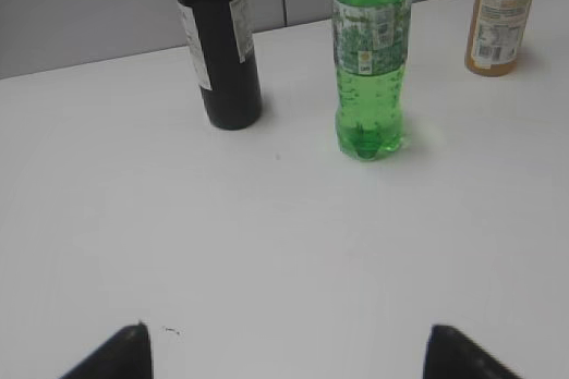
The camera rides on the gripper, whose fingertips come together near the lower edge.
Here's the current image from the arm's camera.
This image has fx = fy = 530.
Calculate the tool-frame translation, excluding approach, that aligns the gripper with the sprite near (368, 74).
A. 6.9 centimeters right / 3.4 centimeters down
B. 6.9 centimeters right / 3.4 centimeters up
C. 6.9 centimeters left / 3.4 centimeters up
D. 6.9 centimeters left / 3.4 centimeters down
B.
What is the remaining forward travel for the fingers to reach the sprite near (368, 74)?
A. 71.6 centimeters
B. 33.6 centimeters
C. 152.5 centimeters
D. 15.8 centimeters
B.
